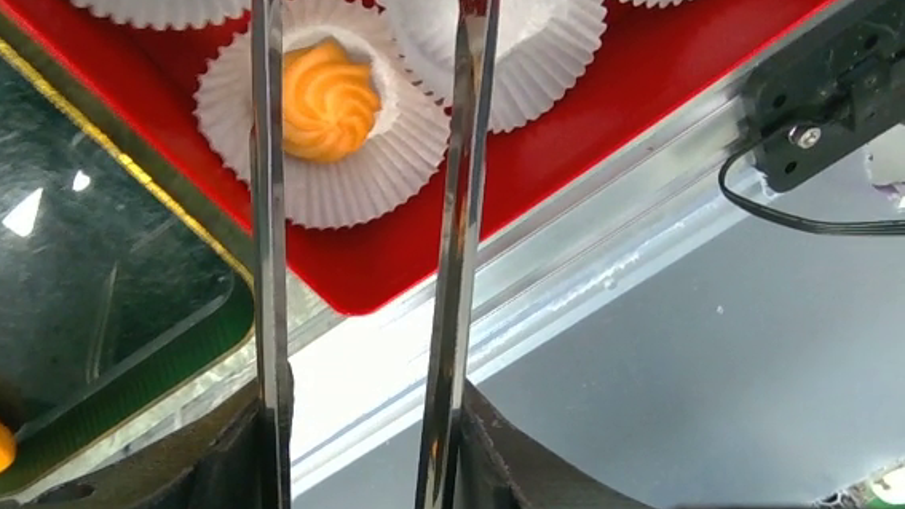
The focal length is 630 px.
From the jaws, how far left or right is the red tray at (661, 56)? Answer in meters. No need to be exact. right by 0.09 m
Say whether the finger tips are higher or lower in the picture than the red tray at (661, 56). lower
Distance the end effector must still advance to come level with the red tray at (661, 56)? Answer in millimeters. 114 mm
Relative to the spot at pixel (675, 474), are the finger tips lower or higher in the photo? higher
